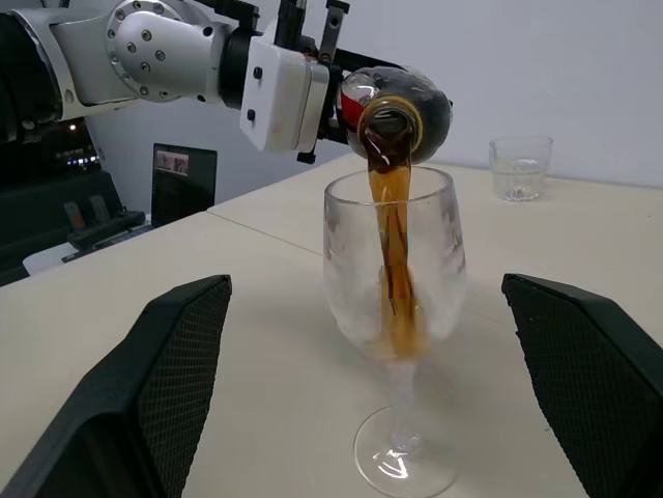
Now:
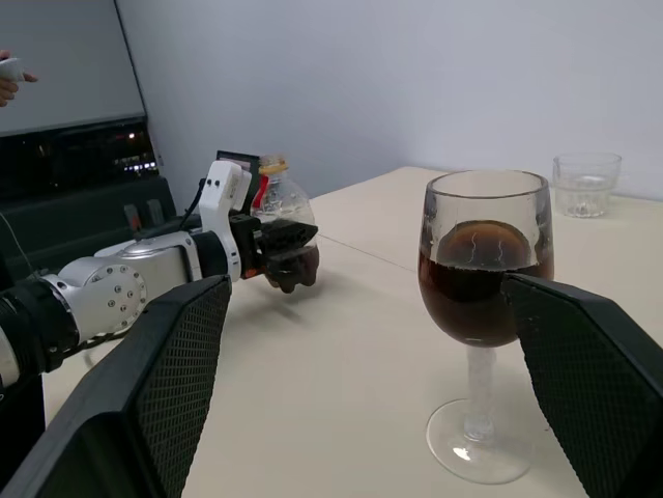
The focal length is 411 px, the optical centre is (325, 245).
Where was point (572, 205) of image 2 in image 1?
[509, 189]
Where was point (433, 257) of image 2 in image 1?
moved
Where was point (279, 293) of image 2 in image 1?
hidden
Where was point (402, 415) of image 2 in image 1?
[330, 428]
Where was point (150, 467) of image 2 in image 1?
on the gripper
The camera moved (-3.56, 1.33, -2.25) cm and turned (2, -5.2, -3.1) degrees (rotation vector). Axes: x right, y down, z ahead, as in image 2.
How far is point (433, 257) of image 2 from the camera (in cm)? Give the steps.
In image 1: it moved, so can't triangulate
Estimated depth: about 21.5 cm
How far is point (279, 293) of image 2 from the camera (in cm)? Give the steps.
In image 1: hidden, so can't triangulate
Estimated depth: about 49.5 cm
